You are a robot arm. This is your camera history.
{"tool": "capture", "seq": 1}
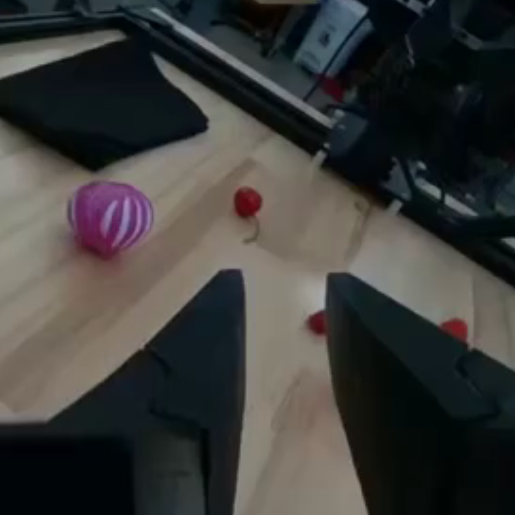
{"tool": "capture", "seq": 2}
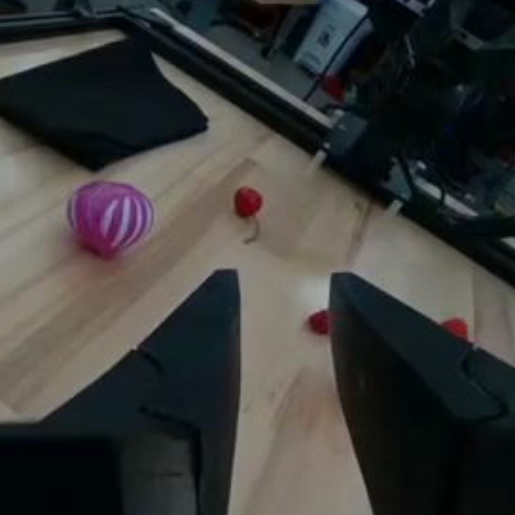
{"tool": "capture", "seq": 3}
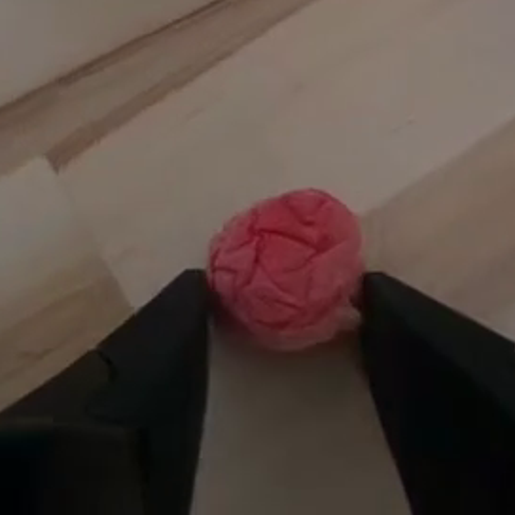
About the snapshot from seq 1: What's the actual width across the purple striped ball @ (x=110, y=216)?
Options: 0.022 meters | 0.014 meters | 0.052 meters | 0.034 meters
0.052 meters
